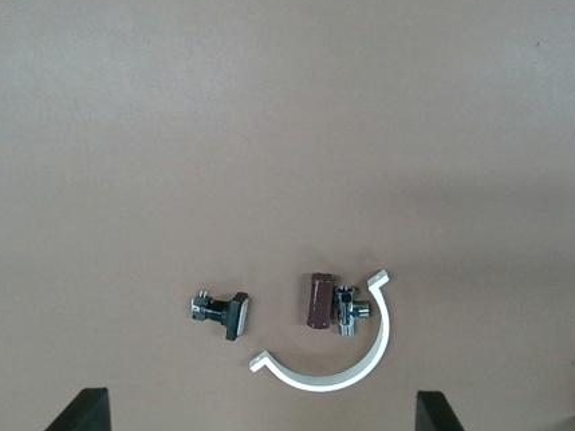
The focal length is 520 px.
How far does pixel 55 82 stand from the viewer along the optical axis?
0.581 m

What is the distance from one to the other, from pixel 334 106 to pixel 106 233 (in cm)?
30.3

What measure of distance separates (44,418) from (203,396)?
205mm

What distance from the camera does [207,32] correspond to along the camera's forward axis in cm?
57.1

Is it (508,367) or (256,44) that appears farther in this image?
(508,367)

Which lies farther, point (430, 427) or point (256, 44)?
point (256, 44)

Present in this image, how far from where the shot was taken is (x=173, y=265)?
2.032ft

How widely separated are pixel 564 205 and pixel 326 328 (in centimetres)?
31.8

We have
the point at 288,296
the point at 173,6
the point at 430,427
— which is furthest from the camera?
the point at 288,296

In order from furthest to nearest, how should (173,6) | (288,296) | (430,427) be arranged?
1. (288,296)
2. (173,6)
3. (430,427)

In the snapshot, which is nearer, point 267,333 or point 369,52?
point 369,52

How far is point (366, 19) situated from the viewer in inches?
22.32

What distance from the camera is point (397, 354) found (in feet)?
2.091

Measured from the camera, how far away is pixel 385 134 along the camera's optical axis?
589 millimetres

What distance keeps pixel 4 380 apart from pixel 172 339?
221 millimetres

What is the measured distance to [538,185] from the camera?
0.599 meters

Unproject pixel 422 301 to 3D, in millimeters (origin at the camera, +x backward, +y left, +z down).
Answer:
(-625, -164, 105)

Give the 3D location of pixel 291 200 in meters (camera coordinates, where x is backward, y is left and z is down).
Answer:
(-0.604, -0.005, -0.018)

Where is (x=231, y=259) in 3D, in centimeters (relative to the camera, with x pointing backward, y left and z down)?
(-61.7, 6.7, 5.2)

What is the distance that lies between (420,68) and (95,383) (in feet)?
1.782

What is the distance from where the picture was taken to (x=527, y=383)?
644 mm

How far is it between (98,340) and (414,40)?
0.513m

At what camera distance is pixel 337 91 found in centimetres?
58.1
